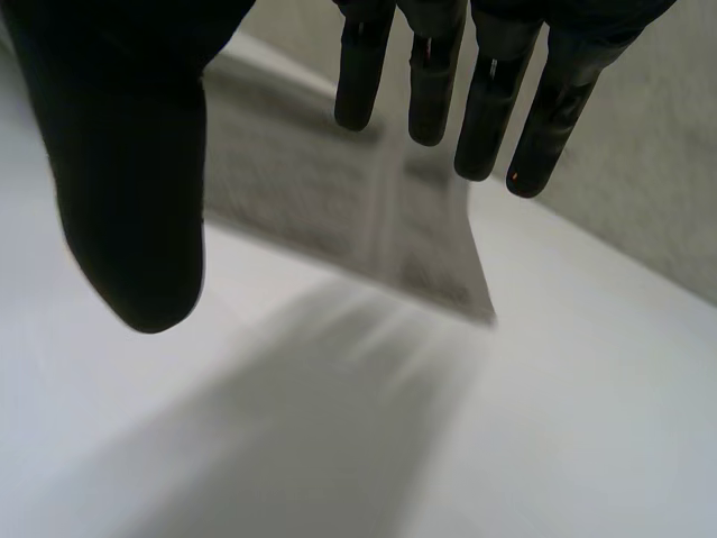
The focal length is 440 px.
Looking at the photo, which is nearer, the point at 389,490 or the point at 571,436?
the point at 389,490

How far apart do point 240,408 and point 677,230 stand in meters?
0.605

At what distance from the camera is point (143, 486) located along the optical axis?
0.445 ft

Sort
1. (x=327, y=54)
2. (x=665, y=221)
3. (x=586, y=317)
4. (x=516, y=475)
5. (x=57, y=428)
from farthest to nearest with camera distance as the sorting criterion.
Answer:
1. (x=327, y=54)
2. (x=665, y=221)
3. (x=586, y=317)
4. (x=516, y=475)
5. (x=57, y=428)

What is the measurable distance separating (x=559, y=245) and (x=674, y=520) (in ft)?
1.143

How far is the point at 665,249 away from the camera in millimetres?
573

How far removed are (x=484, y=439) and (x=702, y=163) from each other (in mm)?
523

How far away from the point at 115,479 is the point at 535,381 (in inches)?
8.58

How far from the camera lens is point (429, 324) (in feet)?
0.869

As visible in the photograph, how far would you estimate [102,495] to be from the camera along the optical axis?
5.09 inches

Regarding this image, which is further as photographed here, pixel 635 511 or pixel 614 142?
pixel 614 142

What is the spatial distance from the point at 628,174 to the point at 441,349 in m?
0.473

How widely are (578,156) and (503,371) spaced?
1.490 feet

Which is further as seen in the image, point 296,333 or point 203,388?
point 296,333

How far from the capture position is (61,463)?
0.134 meters

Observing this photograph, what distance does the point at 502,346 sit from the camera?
27.7 centimetres

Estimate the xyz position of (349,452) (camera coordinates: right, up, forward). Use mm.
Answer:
(-4, -72, 173)

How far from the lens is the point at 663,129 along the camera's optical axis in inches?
21.23

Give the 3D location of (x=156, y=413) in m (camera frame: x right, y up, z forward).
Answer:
(-0.073, -0.052, 0.158)

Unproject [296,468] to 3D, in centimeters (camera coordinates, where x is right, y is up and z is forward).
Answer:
(-2.2, -7.2, 15.9)

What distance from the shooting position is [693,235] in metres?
0.554

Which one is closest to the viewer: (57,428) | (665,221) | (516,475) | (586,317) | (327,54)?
(57,428)

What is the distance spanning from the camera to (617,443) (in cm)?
24.1
